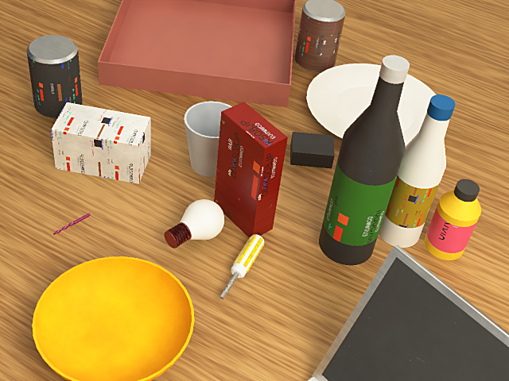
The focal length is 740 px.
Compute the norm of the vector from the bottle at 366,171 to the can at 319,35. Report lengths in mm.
approx 447 mm
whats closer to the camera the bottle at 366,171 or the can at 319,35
It looks like the bottle is nearer.
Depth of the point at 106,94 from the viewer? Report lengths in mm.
Close to 1203 mm.
